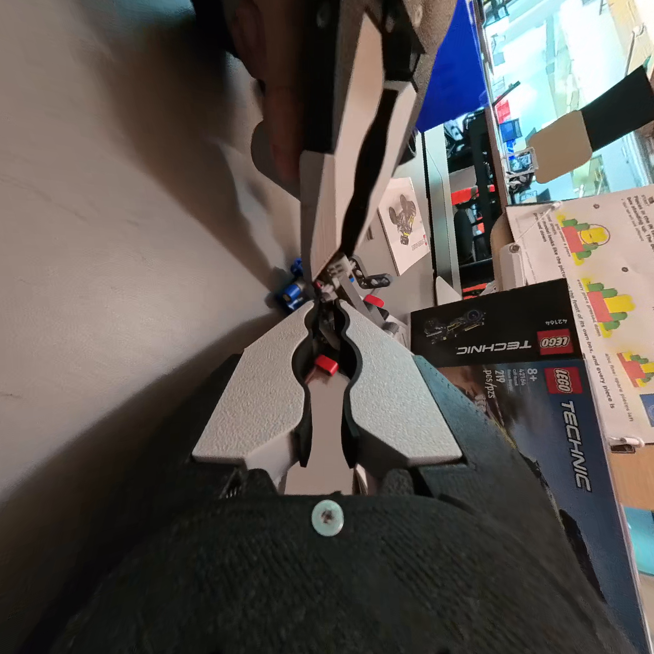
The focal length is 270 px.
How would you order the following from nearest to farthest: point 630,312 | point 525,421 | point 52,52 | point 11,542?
point 11,542
point 52,52
point 525,421
point 630,312

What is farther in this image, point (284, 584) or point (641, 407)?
point (641, 407)

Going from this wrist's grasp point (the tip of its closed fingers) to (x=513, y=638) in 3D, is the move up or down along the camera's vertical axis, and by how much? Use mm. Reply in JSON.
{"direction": "down", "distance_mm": 57}

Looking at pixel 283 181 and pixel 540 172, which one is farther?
pixel 540 172

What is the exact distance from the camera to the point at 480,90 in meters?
0.389

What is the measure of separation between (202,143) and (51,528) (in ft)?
0.532

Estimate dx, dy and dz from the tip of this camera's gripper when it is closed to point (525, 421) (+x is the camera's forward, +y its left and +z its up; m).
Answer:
(0.066, -0.158, -0.089)

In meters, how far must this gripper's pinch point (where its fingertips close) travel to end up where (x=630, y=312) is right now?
0.357

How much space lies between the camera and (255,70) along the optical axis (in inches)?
5.54

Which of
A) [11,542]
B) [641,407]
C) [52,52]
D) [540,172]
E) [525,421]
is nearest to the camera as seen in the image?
[11,542]

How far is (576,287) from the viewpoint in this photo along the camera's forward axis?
0.312 meters

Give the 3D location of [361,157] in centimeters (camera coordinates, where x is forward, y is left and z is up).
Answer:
(14.4, -1.8, 8.9)

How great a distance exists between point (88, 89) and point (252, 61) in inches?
3.01

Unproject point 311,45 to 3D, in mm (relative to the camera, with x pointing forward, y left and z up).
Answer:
(89, 5, 91)

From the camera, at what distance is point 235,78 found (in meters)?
0.160

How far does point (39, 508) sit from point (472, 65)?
551mm

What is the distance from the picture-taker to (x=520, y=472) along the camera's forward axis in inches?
2.40

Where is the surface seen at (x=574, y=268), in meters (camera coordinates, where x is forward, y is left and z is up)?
(0.318, -0.287, 0.067)

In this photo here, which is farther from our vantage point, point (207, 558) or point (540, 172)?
point (540, 172)

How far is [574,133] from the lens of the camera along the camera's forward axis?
1.448 metres

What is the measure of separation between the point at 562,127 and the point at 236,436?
2.232 m

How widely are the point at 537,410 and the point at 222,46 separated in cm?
31.9

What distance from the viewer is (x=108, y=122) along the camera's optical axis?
0.106 m

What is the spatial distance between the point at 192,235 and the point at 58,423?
0.281ft

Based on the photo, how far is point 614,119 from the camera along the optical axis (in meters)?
1.324

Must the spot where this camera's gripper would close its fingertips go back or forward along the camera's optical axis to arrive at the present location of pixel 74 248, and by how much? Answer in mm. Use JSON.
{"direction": "back", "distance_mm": 60}

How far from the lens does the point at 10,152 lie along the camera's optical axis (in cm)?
8.4
